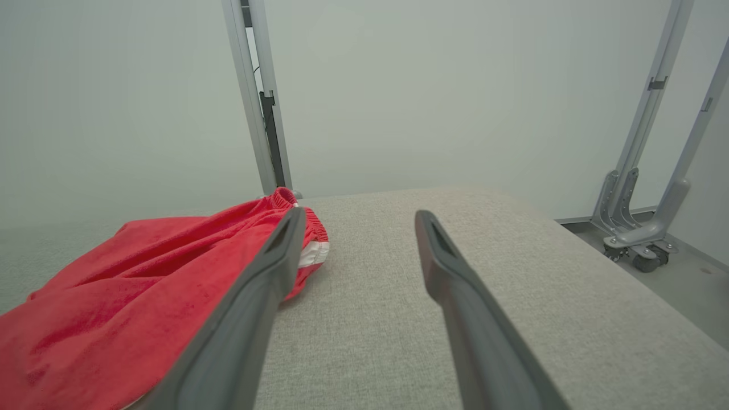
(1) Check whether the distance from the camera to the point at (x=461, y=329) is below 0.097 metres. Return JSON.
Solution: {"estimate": true}
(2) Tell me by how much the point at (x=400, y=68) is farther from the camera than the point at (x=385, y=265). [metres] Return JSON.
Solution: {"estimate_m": 0.357}
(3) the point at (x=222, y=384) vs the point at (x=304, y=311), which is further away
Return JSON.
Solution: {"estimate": "point at (x=304, y=311)"}
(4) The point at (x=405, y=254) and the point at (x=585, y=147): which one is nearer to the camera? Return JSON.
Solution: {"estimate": "point at (x=405, y=254)"}
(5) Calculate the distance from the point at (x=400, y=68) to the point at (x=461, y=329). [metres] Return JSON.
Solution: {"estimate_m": 0.666}
